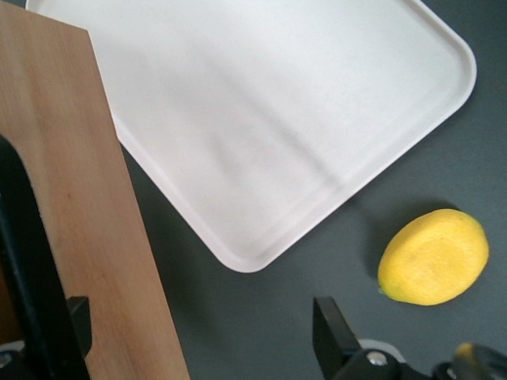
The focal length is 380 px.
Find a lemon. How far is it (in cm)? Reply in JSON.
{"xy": [433, 257], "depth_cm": 27.1}
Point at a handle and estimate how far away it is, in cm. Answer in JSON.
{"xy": [8, 223], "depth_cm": 10.2}
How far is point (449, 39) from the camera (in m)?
0.274
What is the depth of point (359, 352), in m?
0.099
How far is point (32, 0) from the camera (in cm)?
40.5
